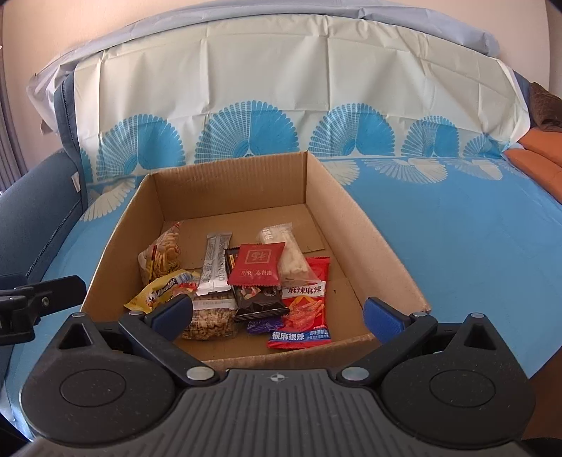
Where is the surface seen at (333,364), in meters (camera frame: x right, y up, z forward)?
(0.036, -0.083, 0.153)

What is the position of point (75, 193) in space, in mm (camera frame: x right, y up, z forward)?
(-548, 114, 549)

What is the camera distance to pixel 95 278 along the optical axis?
0.20 meters

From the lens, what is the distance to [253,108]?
61.9cm

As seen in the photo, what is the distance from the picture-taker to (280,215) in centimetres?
46.1

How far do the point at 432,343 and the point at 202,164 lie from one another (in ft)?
1.34

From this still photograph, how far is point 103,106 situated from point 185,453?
776 mm

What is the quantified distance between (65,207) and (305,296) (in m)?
0.62

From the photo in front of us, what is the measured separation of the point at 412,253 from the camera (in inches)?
15.73

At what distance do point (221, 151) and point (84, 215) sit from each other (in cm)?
39.9

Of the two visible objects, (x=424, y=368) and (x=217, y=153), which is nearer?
(x=424, y=368)

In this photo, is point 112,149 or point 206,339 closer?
point 206,339

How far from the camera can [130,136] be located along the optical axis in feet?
1.89

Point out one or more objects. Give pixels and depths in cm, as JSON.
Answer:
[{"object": "snack packets", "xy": [245, 281], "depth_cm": 27.7}, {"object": "cardboard box", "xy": [355, 225], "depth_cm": 28.9}]

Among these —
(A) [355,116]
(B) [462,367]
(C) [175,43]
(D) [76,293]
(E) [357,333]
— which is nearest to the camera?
(B) [462,367]

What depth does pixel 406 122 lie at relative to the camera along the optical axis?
26.99 inches

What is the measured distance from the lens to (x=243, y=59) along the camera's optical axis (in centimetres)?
56.1

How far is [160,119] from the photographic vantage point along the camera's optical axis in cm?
58.8
